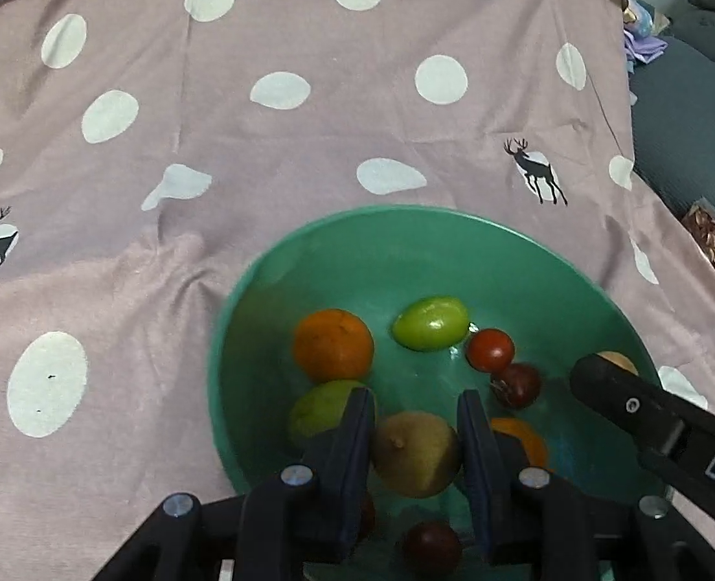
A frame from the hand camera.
Query: which of the spot at pixel (357, 122) and the spot at pixel (326, 186) does the camera see from farther away
Result: spot at pixel (357, 122)
Query: which of the spot at pixel (85, 307) and the spot at pixel (680, 182) does the camera see from farther away
Result: spot at pixel (680, 182)
Query: which of the spot at pixel (95, 447) and the spot at pixel (293, 54) does the camera see from farther away
Result: spot at pixel (293, 54)
Query: The spot at pixel (522, 15) is how far from the camera? (in centimeters) Just the number.
Result: 40.7
